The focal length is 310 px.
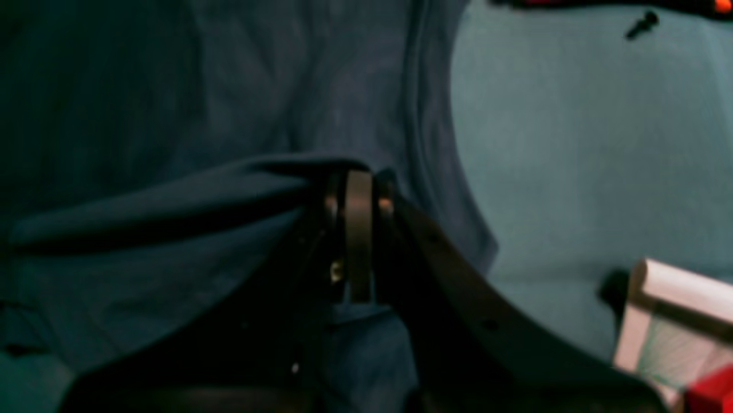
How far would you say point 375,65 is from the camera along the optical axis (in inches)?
6.25

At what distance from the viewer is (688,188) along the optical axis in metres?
0.15

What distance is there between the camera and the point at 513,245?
0.15m

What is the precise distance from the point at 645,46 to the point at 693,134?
54mm

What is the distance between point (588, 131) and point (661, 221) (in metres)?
0.06

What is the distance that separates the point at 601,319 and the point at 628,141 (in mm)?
91

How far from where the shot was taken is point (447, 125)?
0.534 ft

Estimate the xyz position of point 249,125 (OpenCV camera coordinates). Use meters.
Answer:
(-0.057, -0.039, 0.151)

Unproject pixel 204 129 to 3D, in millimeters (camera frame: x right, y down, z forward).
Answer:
(-77, -37, 149)

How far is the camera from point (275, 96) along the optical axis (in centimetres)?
15.4

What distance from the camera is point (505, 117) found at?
166mm

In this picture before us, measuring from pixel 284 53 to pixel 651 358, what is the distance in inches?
8.81

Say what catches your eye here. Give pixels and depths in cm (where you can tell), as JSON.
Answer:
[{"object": "small black screw", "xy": [642, 24], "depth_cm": 17.2}, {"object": "cloth-covered counter", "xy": [572, 172], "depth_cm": 15.9}, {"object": "T-shirt", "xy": [172, 207]}]

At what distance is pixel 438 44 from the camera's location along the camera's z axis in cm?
17.3

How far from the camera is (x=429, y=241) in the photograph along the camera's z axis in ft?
0.26
